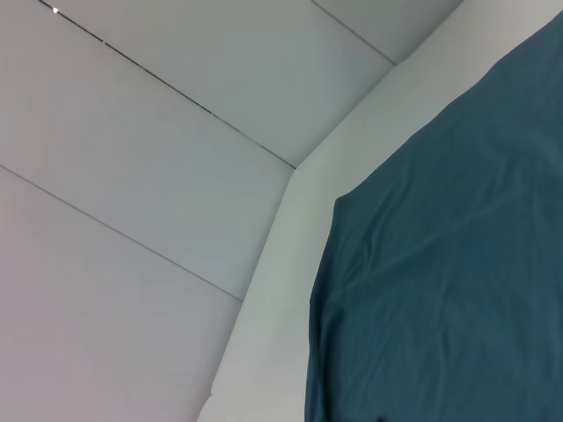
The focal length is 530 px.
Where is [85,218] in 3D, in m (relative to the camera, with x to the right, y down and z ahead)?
(-0.373, 0.009, 0.997)

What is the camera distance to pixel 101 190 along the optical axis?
3.390 feet

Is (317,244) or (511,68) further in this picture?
(317,244)

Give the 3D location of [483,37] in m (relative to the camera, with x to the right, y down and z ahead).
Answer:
(0.262, -0.235, 0.716)

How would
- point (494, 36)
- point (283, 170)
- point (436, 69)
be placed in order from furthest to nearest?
point (283, 170), point (436, 69), point (494, 36)

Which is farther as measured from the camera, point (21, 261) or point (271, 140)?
point (271, 140)

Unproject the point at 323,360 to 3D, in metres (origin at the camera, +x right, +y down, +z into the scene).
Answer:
(0.041, 0.162, 0.593)

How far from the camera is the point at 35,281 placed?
2.983 ft

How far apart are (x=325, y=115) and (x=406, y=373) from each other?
2.505ft

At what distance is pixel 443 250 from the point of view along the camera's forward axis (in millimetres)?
515

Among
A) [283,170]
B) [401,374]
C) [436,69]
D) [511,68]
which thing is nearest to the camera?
[401,374]

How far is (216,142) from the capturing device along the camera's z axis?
47.46 inches

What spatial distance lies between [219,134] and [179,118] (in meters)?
0.096

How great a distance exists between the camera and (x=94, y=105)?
3.568 ft

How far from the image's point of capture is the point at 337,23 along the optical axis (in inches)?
37.67

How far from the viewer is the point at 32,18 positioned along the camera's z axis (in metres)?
1.081

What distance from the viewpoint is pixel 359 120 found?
3.364 feet

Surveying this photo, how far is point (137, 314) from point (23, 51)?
22.17 inches

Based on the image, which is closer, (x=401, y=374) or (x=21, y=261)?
(x=401, y=374)

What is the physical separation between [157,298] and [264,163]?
0.421m

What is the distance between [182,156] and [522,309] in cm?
88.3

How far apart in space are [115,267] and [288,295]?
0.351m

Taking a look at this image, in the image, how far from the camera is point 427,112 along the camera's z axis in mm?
745
